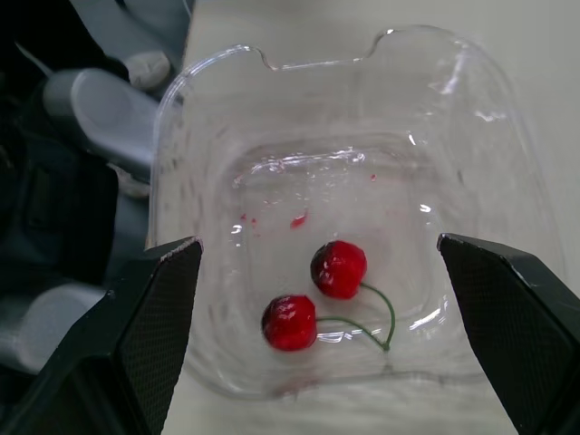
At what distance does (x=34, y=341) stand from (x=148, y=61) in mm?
1004

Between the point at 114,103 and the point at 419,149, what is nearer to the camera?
the point at 419,149

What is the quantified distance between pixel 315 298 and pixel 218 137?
0.387 ft

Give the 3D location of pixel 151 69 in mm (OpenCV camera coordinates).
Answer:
(-429, -457, 1077)

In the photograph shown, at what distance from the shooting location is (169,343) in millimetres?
75

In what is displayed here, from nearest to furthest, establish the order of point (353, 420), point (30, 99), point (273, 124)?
point (353, 420) < point (273, 124) < point (30, 99)

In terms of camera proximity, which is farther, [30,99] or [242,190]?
[30,99]

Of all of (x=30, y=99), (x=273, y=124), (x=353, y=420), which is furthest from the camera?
(x=30, y=99)

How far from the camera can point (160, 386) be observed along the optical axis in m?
0.070

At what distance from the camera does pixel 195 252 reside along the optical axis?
98 millimetres

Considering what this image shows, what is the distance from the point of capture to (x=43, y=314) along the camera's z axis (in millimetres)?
315

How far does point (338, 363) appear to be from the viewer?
188 millimetres

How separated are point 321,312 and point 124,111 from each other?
12.97 inches

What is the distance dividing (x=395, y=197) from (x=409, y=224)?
18 mm

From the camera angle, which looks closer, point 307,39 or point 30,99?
point 307,39

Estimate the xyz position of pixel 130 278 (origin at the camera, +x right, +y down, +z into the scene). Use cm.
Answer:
(-3.2, 1.2, 7.0)

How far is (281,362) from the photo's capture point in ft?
0.626

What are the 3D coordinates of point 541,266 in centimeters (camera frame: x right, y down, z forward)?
(5.1, 1.0, 7.2)

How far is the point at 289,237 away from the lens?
20.9 centimetres

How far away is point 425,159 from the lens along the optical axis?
0.215m

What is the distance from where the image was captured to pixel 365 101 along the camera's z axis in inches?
8.96

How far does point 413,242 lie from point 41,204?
335mm

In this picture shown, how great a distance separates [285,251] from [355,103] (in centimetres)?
10.5
